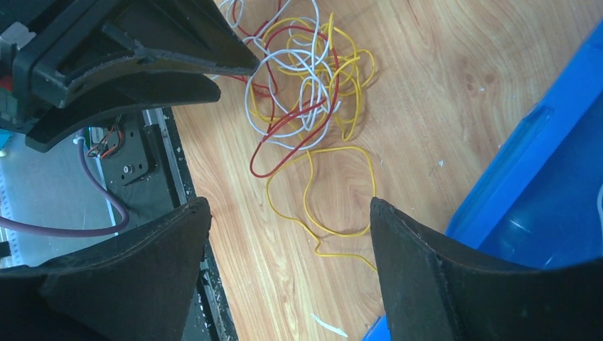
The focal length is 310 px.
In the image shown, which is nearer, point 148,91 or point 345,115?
point 148,91

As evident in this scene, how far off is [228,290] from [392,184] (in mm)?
201

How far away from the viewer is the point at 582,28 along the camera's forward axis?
0.163 meters

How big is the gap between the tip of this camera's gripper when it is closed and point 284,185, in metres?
0.118

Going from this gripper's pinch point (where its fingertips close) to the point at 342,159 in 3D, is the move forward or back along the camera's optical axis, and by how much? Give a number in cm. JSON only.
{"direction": "forward", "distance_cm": 8.9}

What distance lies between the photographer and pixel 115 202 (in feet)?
1.244

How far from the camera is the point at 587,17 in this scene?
0.162 metres

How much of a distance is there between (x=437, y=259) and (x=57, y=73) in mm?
142

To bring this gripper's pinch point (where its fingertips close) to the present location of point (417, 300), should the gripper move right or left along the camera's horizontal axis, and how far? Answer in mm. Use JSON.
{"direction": "right", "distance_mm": 39}

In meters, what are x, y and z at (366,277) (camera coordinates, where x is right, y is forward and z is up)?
(0.053, 0.235, -0.084)

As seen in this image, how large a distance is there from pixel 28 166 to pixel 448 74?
66.8 cm

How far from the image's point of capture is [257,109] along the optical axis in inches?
10.85

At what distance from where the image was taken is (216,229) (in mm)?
314

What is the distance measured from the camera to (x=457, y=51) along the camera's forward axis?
0.193 metres

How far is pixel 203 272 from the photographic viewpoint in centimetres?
33.8

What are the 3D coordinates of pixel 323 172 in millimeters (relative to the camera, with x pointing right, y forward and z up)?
(21, 247, -3)

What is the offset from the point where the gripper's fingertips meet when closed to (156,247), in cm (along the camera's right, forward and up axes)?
(-3.8, -5.5, -0.7)

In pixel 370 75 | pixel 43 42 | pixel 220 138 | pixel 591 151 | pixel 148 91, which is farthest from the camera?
pixel 220 138

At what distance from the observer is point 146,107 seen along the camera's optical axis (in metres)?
0.202

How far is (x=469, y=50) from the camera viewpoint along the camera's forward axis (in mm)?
190

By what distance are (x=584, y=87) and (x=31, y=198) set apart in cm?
72.1

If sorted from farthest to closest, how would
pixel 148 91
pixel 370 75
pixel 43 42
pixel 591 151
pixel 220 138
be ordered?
1. pixel 220 138
2. pixel 370 75
3. pixel 148 91
4. pixel 591 151
5. pixel 43 42

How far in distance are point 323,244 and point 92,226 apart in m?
0.364

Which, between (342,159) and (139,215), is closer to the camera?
(342,159)

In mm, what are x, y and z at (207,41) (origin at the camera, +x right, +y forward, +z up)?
(-52, 175, 73)

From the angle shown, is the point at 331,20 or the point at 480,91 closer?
the point at 480,91

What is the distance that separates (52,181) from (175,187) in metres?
0.289
